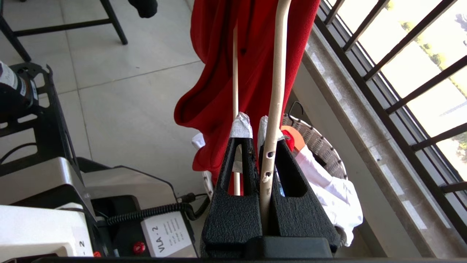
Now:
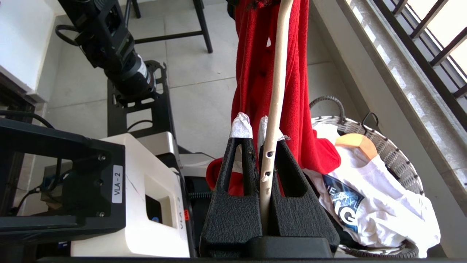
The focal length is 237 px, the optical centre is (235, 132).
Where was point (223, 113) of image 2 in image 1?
[147, 113]
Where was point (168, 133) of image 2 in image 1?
[61, 158]
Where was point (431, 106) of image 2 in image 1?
[347, 90]
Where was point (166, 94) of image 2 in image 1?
[54, 107]
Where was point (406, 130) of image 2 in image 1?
[329, 114]
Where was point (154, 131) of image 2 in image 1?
[40, 158]
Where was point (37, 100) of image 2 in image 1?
out of view
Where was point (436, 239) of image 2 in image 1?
[360, 220]
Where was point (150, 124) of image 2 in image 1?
[34, 149]
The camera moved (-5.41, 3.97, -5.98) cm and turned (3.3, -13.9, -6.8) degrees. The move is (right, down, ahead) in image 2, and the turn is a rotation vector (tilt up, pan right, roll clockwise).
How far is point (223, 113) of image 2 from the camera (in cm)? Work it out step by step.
Same point in image 1: (147, 113)
Lens distortion: small
With the camera's turn undone = (147, 113) rotated by (-3.3, 13.9, 6.8) degrees = (210, 121)
Parallax in x = 210 − 223 = -13 px
Pixels from centre = 210 − 235 = -25 px
Depth = (focal length × move right − pixels from centre × move ahead) ÷ parallax = (237 × (-5.41) − (-25) × (-5.98)) ÷ (-13) = (-1282.17 − 149.5) ÷ (-13) = -1431.67 ÷ (-13) = 110.1 cm
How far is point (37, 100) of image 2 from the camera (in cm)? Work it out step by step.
Same point in image 1: out of view, so can't triangulate
Depth ≈ 115.1 cm
